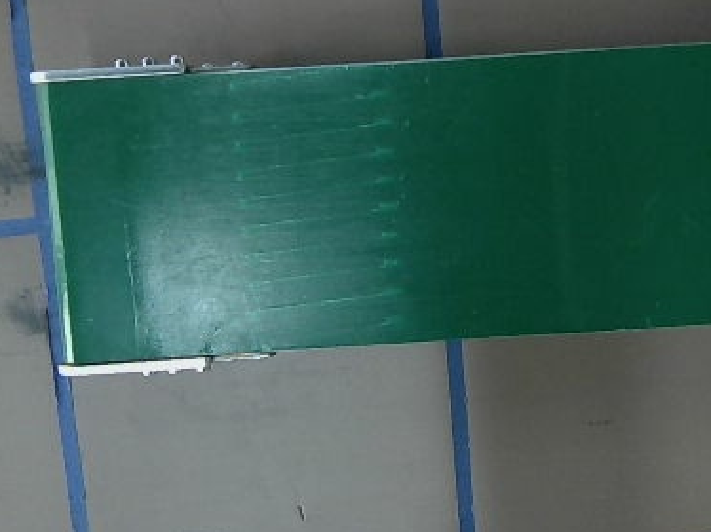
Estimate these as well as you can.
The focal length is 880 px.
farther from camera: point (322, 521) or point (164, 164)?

Point (322, 521) lies farther out.

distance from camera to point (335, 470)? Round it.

Somewhere near 56 centimetres.

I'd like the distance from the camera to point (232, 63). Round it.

That's 53 centimetres.

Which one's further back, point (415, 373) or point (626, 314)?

I'd go with point (415, 373).

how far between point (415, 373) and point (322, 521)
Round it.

They're about 11 centimetres apart.

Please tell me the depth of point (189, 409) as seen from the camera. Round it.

Close to 56 centimetres.

